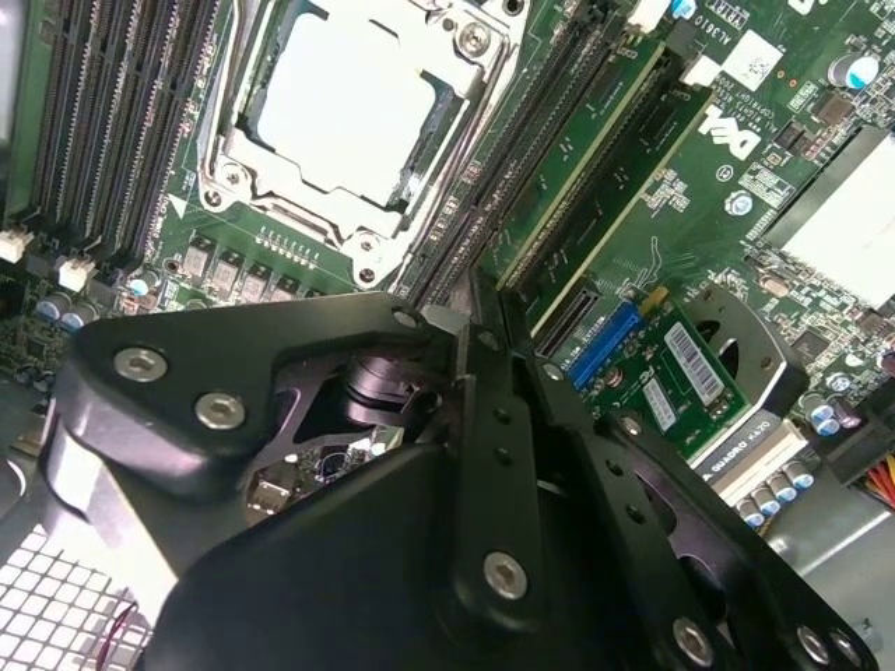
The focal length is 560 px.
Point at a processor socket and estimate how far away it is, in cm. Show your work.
Position in the image: (365, 98)
Opposite edges: (249, 50), (460, 159)
Apparent size = √((460 − 249)² + (159 − 50)²) = 237 px
Real size ≈ 6.7 cm
Depth = focal length × real size ÷ apparent size = 560 × 6.7 ÷ 237 = 15.8 cm
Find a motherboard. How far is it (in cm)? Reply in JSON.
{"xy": [333, 147], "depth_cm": 16.5}
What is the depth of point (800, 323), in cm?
19.9
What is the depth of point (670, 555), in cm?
8.1
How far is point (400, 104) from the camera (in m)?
0.159
